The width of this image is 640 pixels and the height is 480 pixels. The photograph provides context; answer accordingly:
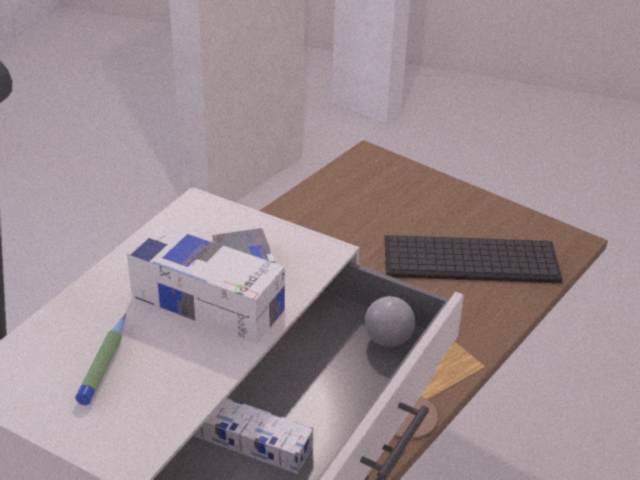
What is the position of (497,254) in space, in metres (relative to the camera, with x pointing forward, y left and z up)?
(1.985, -0.370, -0.030)

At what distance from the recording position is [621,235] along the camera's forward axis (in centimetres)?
356.5

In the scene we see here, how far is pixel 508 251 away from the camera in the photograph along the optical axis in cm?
199.5

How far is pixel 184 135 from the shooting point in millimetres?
3449

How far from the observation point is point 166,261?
1.167 metres

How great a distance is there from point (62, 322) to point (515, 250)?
110.3 centimetres

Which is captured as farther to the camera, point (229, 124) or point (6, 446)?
point (229, 124)

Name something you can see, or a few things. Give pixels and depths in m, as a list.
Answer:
- ball (389,321): 1.233 m
- keyboard (471,259): 1.970 m

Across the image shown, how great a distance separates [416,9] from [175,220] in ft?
11.048

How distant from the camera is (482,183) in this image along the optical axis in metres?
3.825

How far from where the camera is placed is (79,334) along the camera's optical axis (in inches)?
45.81

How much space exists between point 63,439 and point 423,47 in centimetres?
381.3

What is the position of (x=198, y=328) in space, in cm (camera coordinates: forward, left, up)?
(117.7, 15.0, -10.9)

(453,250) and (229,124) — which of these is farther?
(229,124)

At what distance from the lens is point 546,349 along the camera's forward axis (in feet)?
10.040

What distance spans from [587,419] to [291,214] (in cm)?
126.0

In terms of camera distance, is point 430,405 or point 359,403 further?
point 430,405

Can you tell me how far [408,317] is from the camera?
1243 mm
